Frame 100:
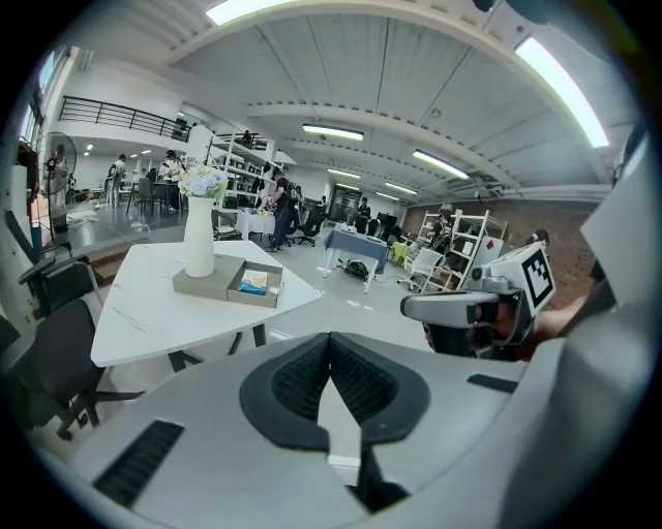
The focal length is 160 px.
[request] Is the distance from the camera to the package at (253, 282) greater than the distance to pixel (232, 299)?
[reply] yep
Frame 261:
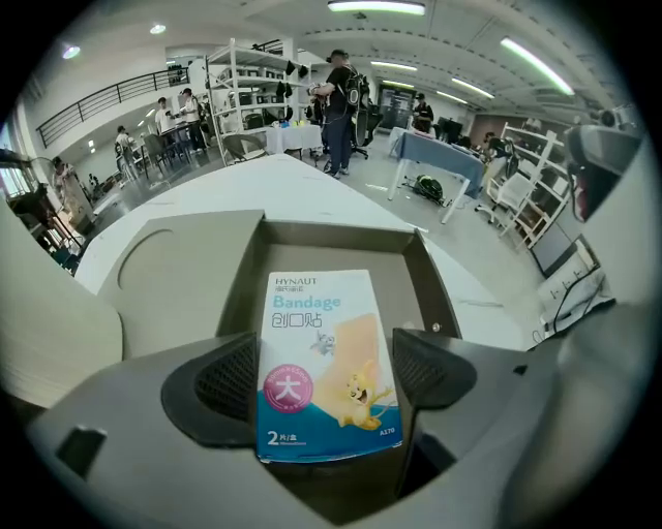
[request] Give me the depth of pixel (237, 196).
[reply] 0.9 feet
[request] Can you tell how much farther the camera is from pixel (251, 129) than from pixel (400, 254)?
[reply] 5.6 feet
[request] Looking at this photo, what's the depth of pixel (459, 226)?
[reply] 5.1 feet
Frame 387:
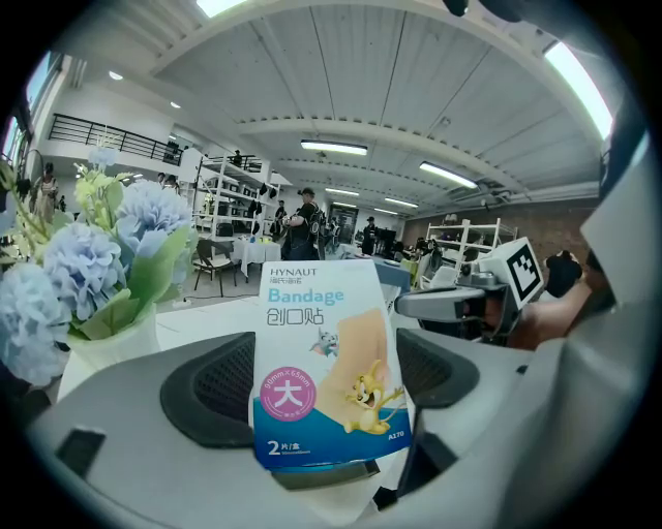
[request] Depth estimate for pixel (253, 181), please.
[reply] 9.6 feet
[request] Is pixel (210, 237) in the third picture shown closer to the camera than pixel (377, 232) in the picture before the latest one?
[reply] nope
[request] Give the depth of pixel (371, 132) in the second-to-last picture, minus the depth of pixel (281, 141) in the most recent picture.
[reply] -1.5 feet
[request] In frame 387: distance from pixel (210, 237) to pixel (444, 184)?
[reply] 17.6 feet
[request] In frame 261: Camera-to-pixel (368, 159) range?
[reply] 9.3 feet
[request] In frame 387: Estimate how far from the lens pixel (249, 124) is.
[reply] 7.2 feet
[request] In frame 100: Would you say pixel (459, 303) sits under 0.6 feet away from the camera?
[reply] yep
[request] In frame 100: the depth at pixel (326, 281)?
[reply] 7.9 feet
